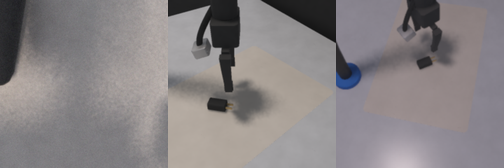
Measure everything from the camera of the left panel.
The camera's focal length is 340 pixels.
the spot at pixel (161, 47) depth (from camera) (cm) = 15
the spot at pixel (94, 161) depth (from camera) (cm) = 17
the spot at pixel (79, 146) depth (from camera) (cm) = 16
